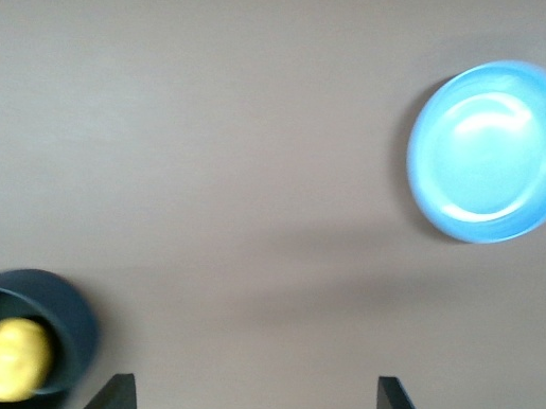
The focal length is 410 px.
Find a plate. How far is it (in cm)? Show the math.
Position in the image: (495, 152)
Endpoints: (468, 70), (522, 234)
Apparent size = sqrt((522 - 468)^2 + (234 - 70)^2) = 173 px
True size: about 20.0 cm
Depth = focal length * true size / apparent size = 410 * 20.0 / 173 = 47.4 cm
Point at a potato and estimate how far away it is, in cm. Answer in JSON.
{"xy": [13, 360], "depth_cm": 40.5}
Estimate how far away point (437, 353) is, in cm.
51.9
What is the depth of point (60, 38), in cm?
42.7
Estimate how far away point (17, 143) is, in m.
0.440
